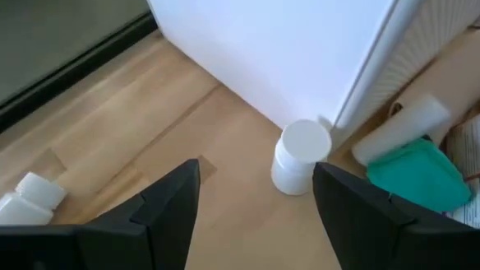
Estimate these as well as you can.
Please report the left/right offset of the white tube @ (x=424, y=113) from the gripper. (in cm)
Right 14.0 cm.

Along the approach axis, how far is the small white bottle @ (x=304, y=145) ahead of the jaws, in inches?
2.9 in.

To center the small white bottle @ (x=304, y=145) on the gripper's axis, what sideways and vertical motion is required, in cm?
Right 4.0 cm; down 2.2 cm.

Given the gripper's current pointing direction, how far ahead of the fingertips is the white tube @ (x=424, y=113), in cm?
10.1 cm.

